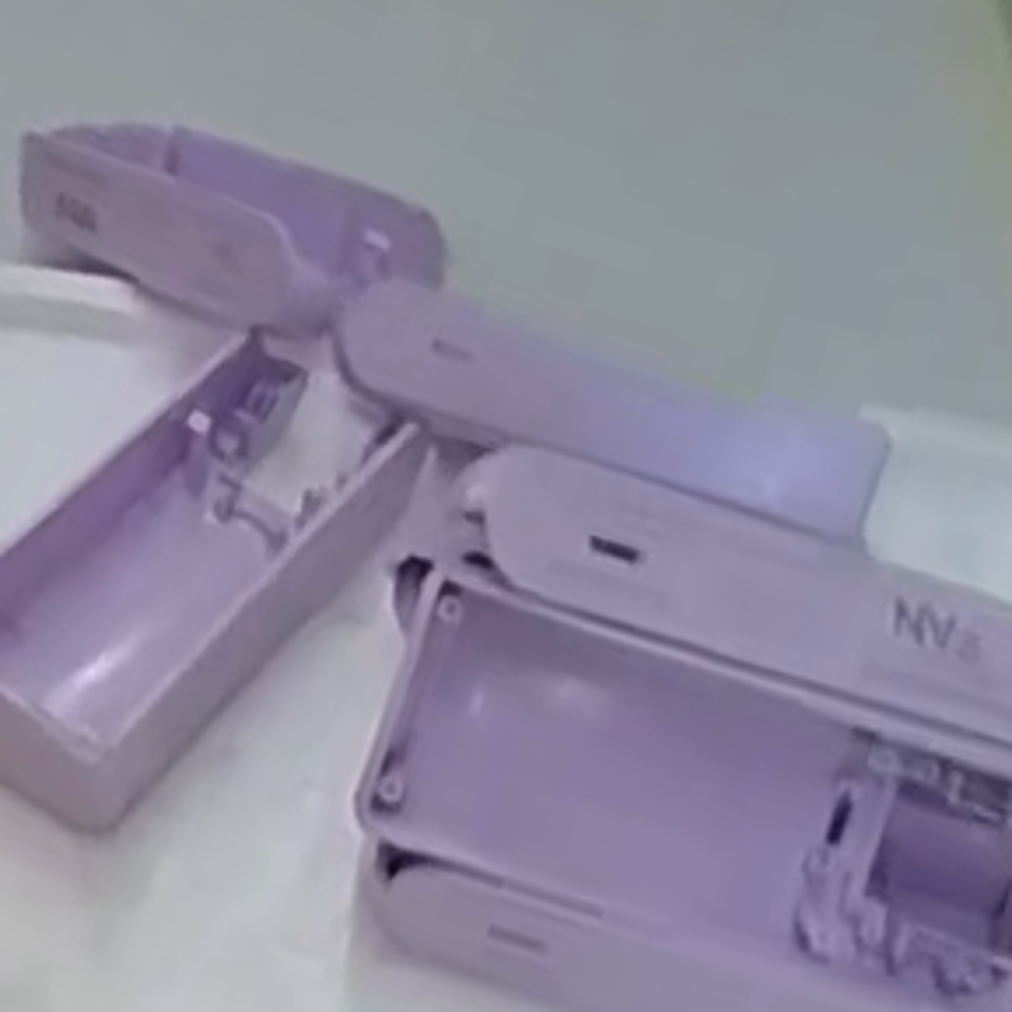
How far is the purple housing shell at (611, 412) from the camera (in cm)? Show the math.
Edges: (335, 332), (873, 499)
Actual size ≈ 10.7 cm
Size in pixels = √((873 - 335)² + (499 - 332)²) = 563 px
Focal length ≈ 1950 px
Distance = focal length · actual size / size in pixels = 1950 · 10.7 / 563 = 37.1 cm
